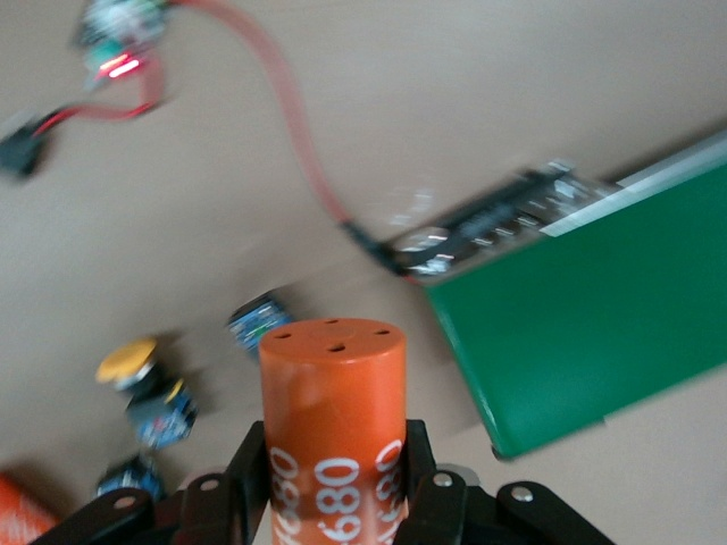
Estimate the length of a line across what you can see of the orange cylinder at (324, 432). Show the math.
True size ≈ 4.0 cm
Edges: (266, 432), (404, 432)
Apparent size = 404 - 266 = 138 px
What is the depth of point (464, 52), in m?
0.289
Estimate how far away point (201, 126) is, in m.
0.289
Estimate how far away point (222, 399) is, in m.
0.359
